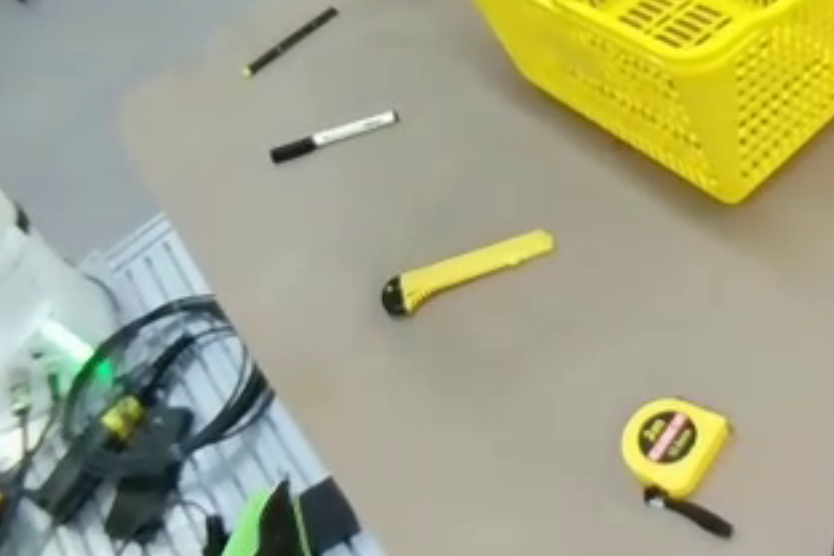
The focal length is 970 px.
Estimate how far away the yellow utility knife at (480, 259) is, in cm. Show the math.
Actual size ≈ 14.1 cm
Edge pixels: (382, 304), (543, 231)
Size in the image = √((543 − 382)² + (304 − 231)²) = 177 px
Depth = focal length × actual size / size in the image = 970 × 14.1 / 177 = 77.3 cm
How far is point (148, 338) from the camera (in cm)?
102.9
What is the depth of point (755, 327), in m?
0.666
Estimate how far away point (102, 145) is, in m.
2.746
